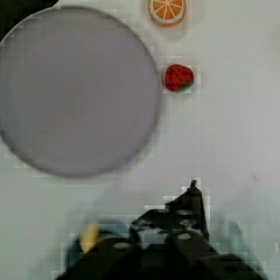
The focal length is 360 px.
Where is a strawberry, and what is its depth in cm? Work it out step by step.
Location: (179, 77)
Edges: (165, 78), (194, 78)
Size in the image = 194 − 165 = 29 px
True size ≈ 4.3 cm
Distance = focal length × true size ÷ size in the image = 360 × 4.3 ÷ 29 = 53.4 cm
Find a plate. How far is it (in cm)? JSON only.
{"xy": [72, 90], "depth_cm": 52.0}
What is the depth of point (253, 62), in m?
0.544
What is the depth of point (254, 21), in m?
0.545
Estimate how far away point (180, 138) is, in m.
0.543
